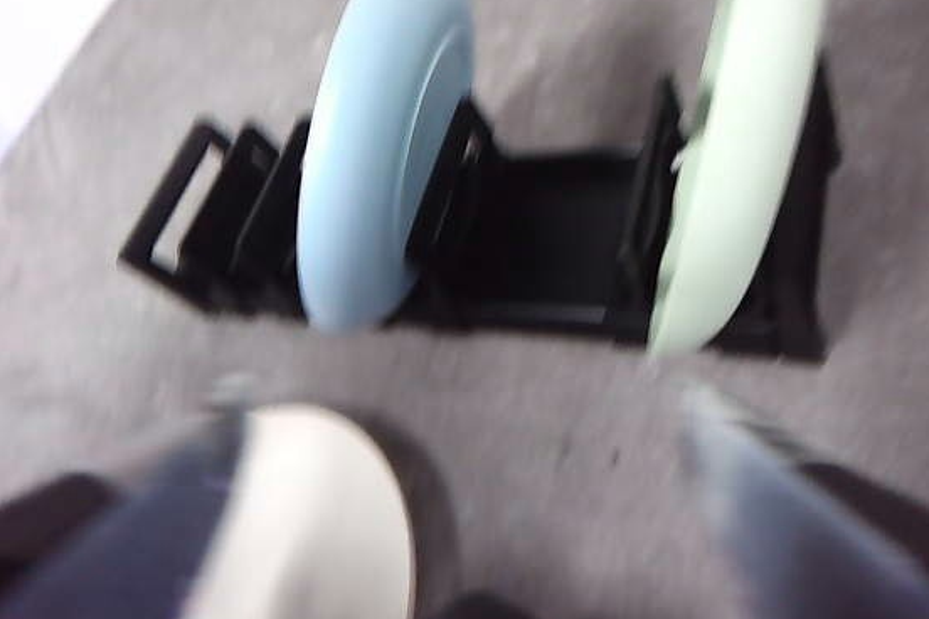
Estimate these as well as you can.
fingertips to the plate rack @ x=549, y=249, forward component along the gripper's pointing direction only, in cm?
The plate rack @ x=549, y=249: 27.7 cm.
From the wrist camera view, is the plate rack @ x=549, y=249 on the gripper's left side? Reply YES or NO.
NO
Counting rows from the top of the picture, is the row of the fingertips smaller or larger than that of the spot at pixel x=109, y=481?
The row number is smaller for the fingertips.
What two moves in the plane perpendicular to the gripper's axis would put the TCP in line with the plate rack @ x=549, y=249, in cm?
It's 4.6 cm to the right and 7.7 cm down in the gripper's frame.
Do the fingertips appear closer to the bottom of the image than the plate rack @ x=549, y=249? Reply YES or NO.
YES.
